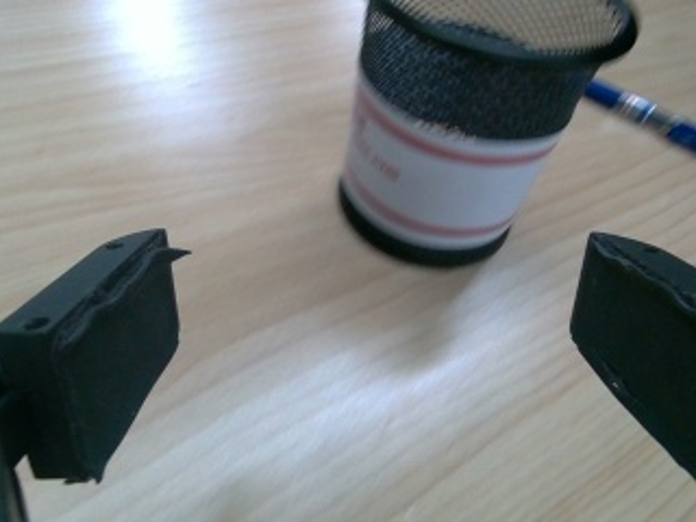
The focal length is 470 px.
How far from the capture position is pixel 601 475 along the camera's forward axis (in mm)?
158

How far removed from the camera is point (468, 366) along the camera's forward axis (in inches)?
7.00

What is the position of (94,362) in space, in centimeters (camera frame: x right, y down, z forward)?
(-3.7, 1.5, 6.8)

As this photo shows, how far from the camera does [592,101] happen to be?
302 millimetres

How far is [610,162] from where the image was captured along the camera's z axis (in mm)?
266

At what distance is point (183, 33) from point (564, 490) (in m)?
0.317

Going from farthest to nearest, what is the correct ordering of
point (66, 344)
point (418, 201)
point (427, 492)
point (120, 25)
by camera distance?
point (120, 25) > point (418, 201) > point (427, 492) > point (66, 344)

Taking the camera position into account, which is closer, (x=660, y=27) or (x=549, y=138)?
(x=549, y=138)

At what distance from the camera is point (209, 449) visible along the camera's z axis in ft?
0.493

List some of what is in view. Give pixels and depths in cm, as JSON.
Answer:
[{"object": "cup", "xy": [477, 120], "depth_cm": 15.1}, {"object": "pen", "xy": [684, 133], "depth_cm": 27.8}]

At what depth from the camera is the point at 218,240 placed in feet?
0.659

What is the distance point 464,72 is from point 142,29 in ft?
0.806

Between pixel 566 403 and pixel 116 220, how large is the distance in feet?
0.638

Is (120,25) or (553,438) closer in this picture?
(553,438)

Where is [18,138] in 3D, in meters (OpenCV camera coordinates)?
(-0.159, -0.059, 0.225)

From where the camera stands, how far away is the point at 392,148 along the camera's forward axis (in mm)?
171

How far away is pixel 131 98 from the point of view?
25.3 centimetres
